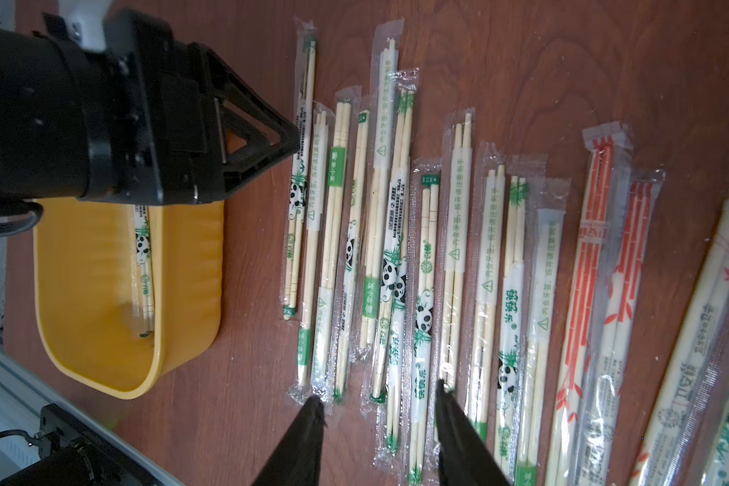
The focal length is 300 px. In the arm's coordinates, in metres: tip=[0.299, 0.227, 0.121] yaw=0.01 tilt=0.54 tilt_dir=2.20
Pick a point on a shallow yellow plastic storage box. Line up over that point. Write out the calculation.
Shallow yellow plastic storage box: at (84, 250)
Where the gripper would land: (440, 324)
Gap right in the picture ≈ -0.333 m
Gap up in the picture ≈ 0.039 m
Picture right, in the arm's axes = (cos(yaw), sin(yaw)) = (cos(0.01), sin(0.01)) = (1.000, 0.010)
Picture up, in the arm's axes = (-sin(yaw), cos(yaw)) = (-0.010, 1.000)
Move = gap right * picture right + gap up * picture up = -0.333 * (1.000, 0.010) + 0.039 * (-0.010, 1.000) = (-0.333, 0.036) m
Goal = tip + move = (0.299, 0.227) + (-0.333, 0.036) = (-0.034, 0.263) m
Length of the move = sqrt((-0.333)^2 + 0.036^2) = 0.335 m
Lined up already (within 0.02 m)? 0.335 >= 0.02, so no
